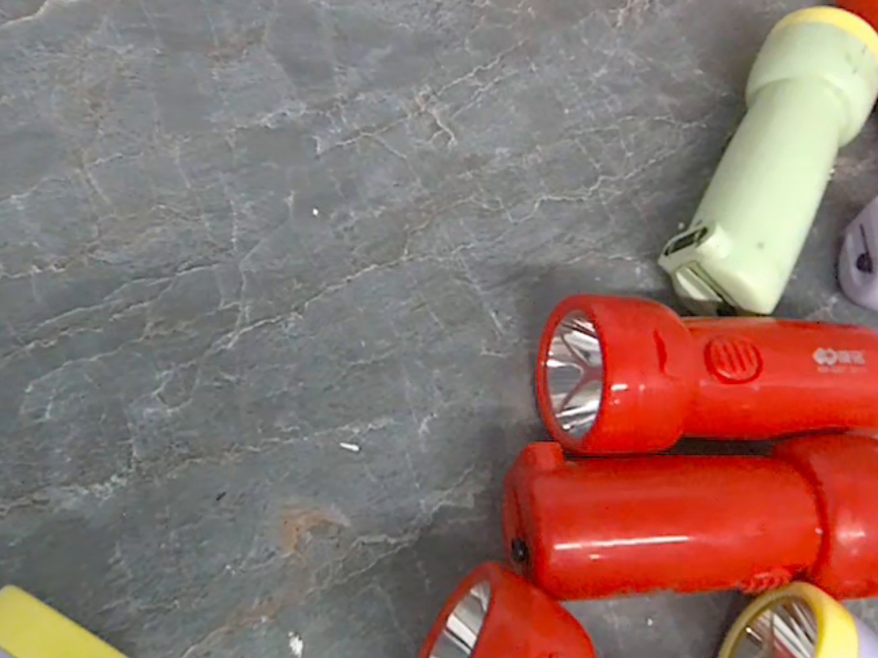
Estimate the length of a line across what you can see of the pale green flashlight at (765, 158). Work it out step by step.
Real size ≈ 3.5 cm
Edges: (730, 141), (824, 187)
Size in the image = √((824 − 730)² + (187 − 141)²) = 105 px
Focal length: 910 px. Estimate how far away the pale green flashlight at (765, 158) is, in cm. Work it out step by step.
Distance from the camera = focal length × real size / size in the image = 910 × 3.5 / 105 = 30.3 cm
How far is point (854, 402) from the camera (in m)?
0.28
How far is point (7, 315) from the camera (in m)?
0.25
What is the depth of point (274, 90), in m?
0.31
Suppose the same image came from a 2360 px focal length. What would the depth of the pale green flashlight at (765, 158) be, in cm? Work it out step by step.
Distance from the camera = focal length × real size / size in the image = 2360 × 3.5 / 105 = 78.7 cm
